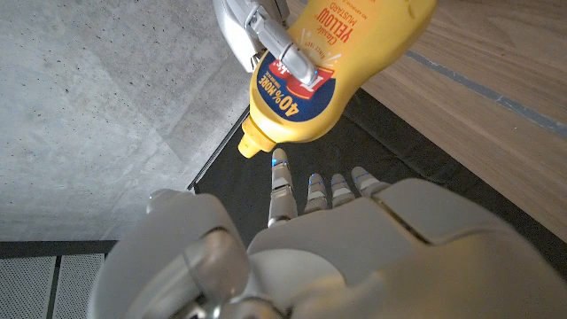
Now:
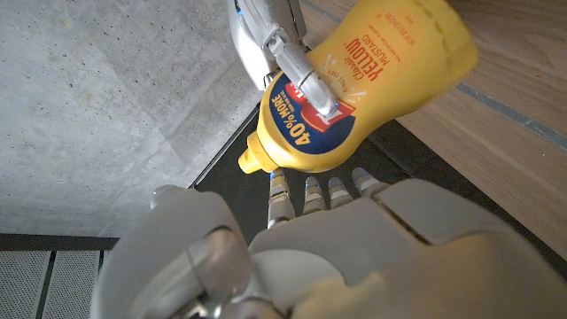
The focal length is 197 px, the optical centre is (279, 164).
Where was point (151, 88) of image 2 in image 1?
[145, 89]
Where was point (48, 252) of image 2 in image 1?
[53, 257]
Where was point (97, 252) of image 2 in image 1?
[101, 255]
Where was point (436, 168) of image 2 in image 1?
[425, 151]
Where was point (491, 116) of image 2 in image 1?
[468, 95]
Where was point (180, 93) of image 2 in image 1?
[175, 93]
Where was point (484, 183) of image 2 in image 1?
[469, 161]
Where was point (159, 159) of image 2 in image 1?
[158, 159]
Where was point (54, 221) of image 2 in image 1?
[57, 227]
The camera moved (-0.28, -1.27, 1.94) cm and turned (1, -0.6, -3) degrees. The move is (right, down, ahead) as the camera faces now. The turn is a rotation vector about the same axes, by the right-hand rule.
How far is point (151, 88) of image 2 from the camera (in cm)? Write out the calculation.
In image 1: (145, 89)
Lens distortion: small, but non-square pixels can throw off triangulation
Depth by eye ~ 79.1 cm
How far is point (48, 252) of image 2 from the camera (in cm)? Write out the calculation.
In image 1: (53, 257)
Lens distortion: small, but non-square pixels can throw off triangulation
Depth by eye ~ 99.2 cm
